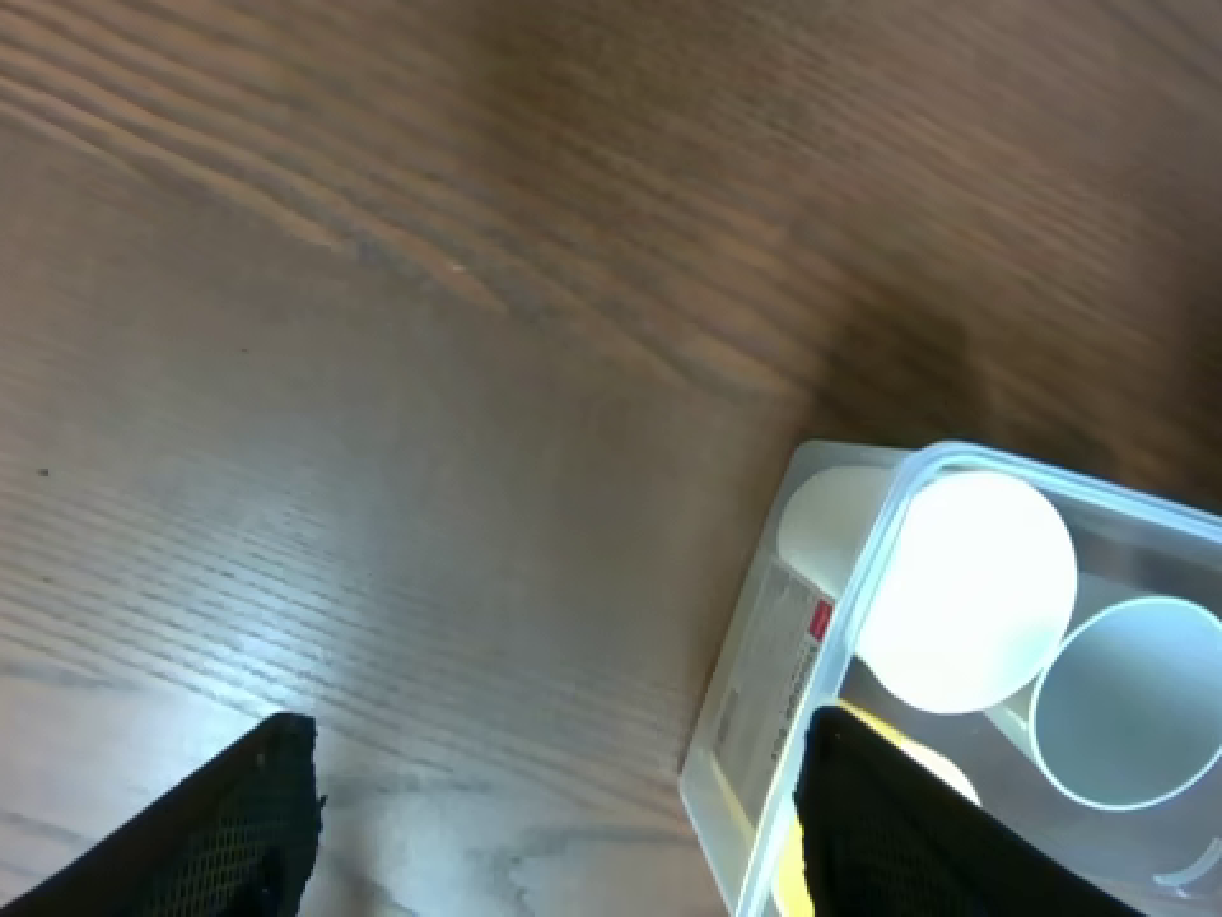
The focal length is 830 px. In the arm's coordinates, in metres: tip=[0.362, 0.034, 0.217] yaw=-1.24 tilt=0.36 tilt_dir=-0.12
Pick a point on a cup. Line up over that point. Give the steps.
Cup: at (1126, 717)
Where the gripper would land: (440, 470)
Gap right in the image ~ 0.243 m
Gap up in the image ~ -0.083 m
Image right, in the arm's axes = (cos(yaw), sin(yaw)) = (cos(-1.24), sin(-1.24)) = (0.325, -0.946)
Image up, in the arm's axes = (-sin(yaw), cos(yaw)) = (0.946, 0.325)
Move = gap right * image right + gap up * image up = 0.243 * (0.325, -0.946) + (-0.083) * (0.946, 0.325) = (0.000, -0.257) m
New position = tip + move = (0.362, 0.034) + (0.000, -0.257) = (0.362, -0.223) m
Length of the move = sqrt(0.000**2 + (-0.257)**2) = 0.257 m
Lined up before moving (within 0.02 m)? 0.257 >= 0.02, so no
